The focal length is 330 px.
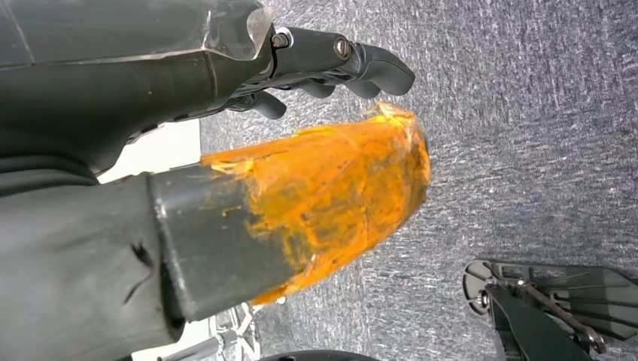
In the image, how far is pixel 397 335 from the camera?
2.267 ft

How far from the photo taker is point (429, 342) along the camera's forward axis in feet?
2.106

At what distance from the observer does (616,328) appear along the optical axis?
442 mm

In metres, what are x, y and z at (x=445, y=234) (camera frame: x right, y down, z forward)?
(0.242, 0.108, 0.620)

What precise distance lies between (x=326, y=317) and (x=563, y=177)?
1.989 ft

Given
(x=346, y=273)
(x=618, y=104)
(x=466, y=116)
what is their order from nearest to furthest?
(x=618, y=104) → (x=466, y=116) → (x=346, y=273)

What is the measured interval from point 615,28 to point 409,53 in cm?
32.5

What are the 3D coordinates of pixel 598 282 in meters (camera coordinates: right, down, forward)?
(0.394, 0.148, 0.453)

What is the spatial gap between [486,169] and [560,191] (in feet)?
0.377

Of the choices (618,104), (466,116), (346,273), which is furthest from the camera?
(346,273)

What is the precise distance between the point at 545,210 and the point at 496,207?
2.78 inches

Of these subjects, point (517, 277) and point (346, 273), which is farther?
point (346, 273)

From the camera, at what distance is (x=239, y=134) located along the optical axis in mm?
1102

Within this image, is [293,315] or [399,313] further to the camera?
[293,315]

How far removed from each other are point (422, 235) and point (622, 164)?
12.86 inches

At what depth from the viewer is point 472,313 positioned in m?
0.585

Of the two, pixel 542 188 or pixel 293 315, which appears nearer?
pixel 542 188

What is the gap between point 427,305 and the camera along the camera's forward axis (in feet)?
2.112

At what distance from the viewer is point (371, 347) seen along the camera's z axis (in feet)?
2.424

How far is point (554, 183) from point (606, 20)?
0.798 ft

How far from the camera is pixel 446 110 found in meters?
0.627

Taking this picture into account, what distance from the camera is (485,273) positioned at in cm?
55.7

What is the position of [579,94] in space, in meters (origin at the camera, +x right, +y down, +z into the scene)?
(0.392, -0.126, 0.484)
